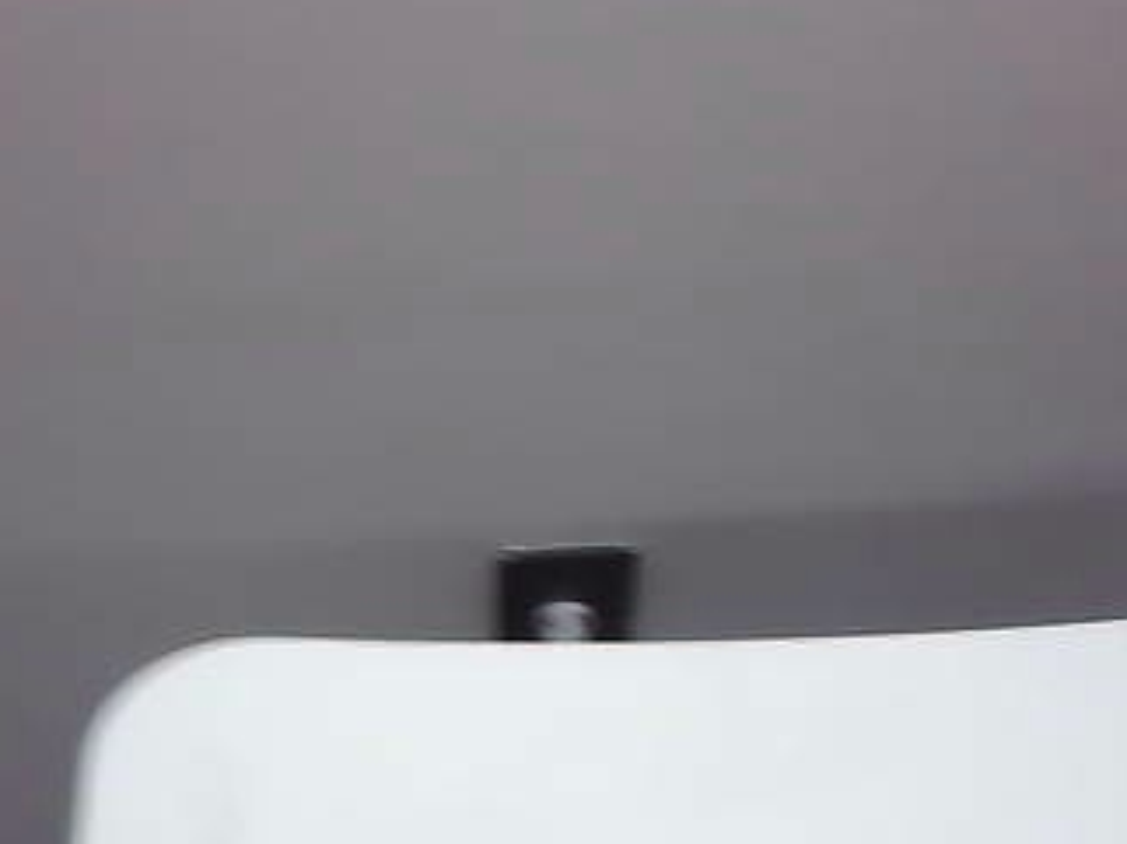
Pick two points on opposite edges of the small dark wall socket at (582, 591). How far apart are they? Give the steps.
Real size: about 8.4 cm
Edge pixels: (498, 591), (635, 591)
Size in pixels = 635 - 498 = 137 px
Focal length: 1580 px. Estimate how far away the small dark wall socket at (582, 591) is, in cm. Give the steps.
Distance from the camera = focal length * real size / size in pixels = 1580 * 8.4 / 137 = 96.9 cm
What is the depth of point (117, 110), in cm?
72.1
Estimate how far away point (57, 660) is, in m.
0.97
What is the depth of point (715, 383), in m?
0.87
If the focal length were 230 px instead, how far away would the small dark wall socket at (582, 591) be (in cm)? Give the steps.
Distance from the camera = focal length * real size / size in pixels = 230 * 8.4 / 137 = 14.1 cm
